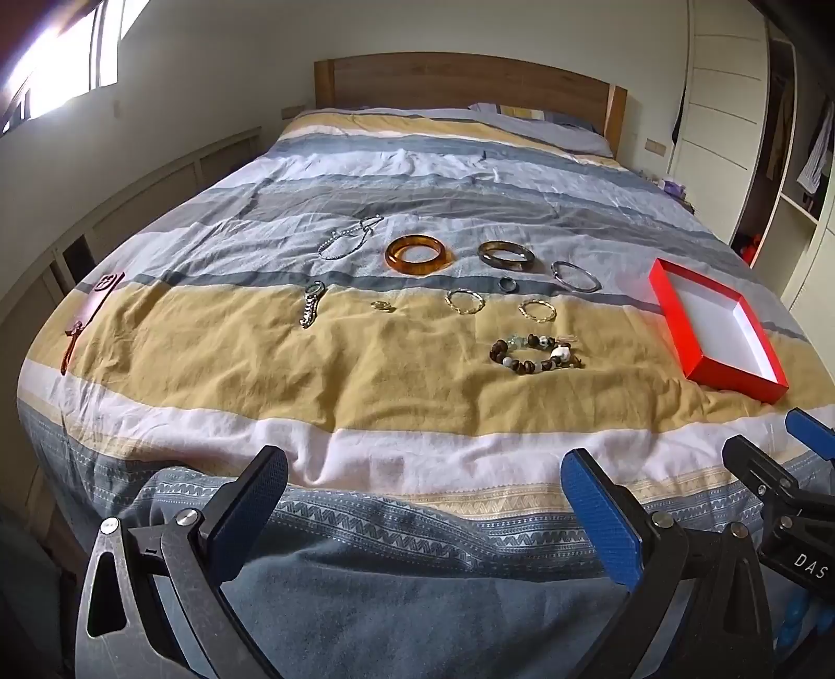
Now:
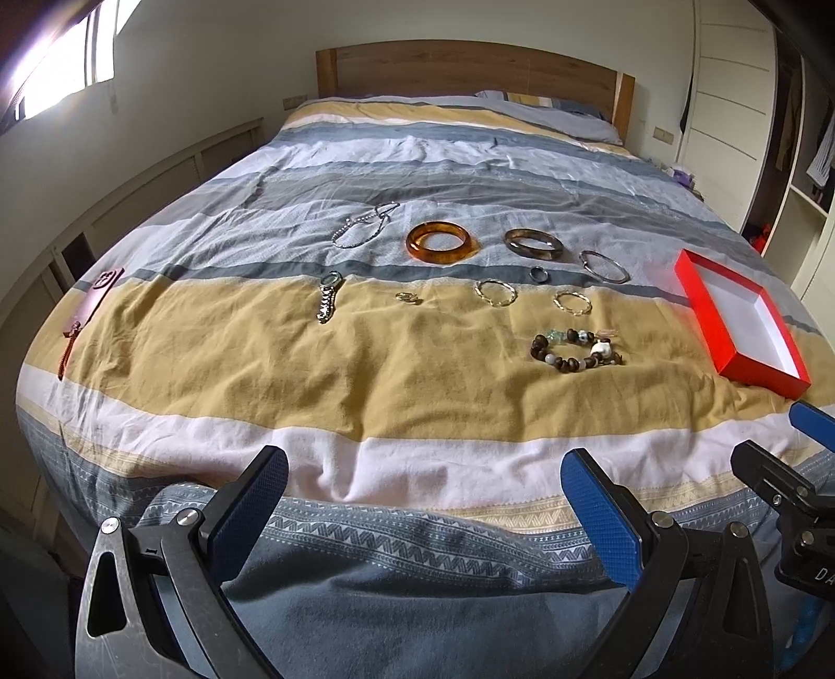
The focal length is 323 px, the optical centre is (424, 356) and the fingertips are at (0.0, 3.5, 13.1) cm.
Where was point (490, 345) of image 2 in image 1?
[452, 349]
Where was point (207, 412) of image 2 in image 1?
[200, 405]
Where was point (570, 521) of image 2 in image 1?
[514, 509]
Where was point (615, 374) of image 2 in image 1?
[571, 376]
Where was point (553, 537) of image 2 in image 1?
[499, 524]
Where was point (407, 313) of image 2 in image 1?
[378, 320]
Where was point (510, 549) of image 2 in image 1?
[456, 531]
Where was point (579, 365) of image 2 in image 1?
[535, 368]
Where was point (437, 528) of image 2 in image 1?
[390, 510]
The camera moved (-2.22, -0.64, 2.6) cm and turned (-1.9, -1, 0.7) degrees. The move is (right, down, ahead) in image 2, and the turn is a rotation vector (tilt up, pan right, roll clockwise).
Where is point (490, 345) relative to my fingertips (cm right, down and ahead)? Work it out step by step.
Same point in image 1: (452, 349)
Lens distortion: small
Without the rotation = (452, 349) rotated by (1.9, 1, -0.7) degrees = (458, 338)
Disparity in x = 458 - 490 = -32 px
Pixels from centre = 458 - 424 = 34 px
Depth = (focal length * move right - pixels from centre * move ahead) / disparity = (323 * (-2.22) - 34 * 2.6) / (-32) = (-717.06 - 88.4) / (-32) = -805.46 / (-32) = 25.2 cm
Right of the camera = (x - centre x) * depth / focal length = (490 - 424) * 25.2 / 323 = 5.1 cm
Down from the camera = (y - centre y) * depth / focal length = (345 - 356) * 25.2 / 323 = -0.9 cm
From the fingertips = (right, down, depth) - fingertips = (5.1, -0.9, 25.2) - (0.0, 3.5, 13.1) = (5.1, -4.4, 12.1) cm
If I closed now, would that point be between the fingertips? no
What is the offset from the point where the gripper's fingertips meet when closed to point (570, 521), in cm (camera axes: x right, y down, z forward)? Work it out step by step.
Same point in image 1: (514, 509)
Lens distortion: too large to triangulate
Depth: about 14.6 cm
Right of the camera: about 7.9 cm
Down from the camera: about 9.0 cm
From the fingertips = (right, down, depth) - fingertips = (7.9, 9.0, 14.6) - (0.0, 3.5, 13.1) = (7.9, 5.5, 1.5) cm
If I closed now, would that point be between the fingertips? no
